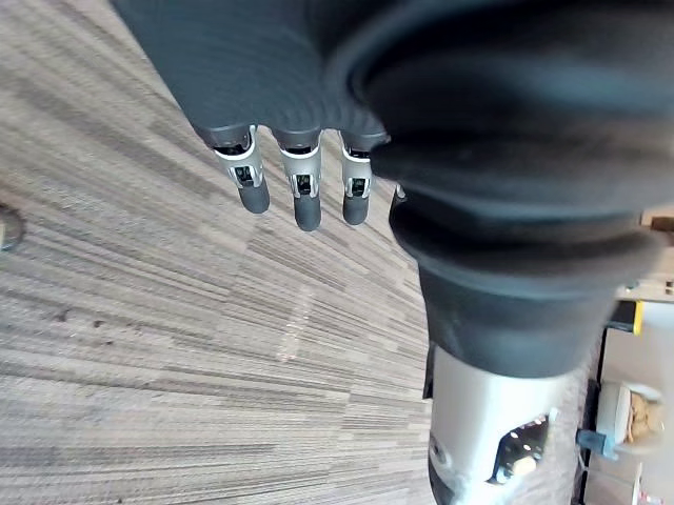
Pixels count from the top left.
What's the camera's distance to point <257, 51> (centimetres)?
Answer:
around 6.6cm
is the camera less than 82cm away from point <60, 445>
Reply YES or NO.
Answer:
YES
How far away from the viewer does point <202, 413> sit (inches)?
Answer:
around 25.6in
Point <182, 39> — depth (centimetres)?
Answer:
around 6.6cm
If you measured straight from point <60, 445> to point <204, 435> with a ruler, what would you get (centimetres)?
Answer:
around 23.5cm
